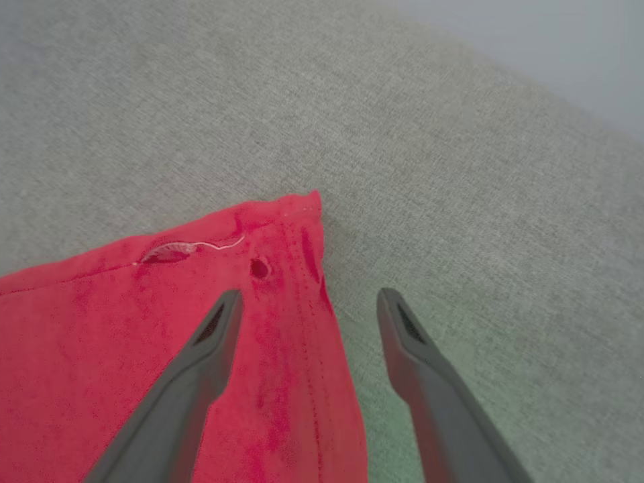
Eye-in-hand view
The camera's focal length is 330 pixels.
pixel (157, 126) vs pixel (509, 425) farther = pixel (157, 126)
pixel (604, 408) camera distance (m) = 0.15
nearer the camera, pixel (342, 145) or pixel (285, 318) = pixel (285, 318)
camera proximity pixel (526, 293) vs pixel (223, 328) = pixel (223, 328)
